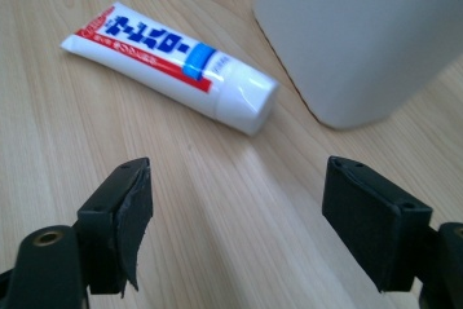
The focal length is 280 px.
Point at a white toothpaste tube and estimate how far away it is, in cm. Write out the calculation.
Location: (126, 42)
Edge pixels: (159, 90), (185, 35)
Span in pixels = √((185 − 159)² + (90 − 35)²) = 61 px
True span ≈ 3.9 cm
Distance = focal length × true span ÷ span in pixels = 280 × 3.9 ÷ 61 = 17.9 cm
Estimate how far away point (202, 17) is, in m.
0.240
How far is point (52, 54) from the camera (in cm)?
20.9
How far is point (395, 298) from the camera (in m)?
0.150
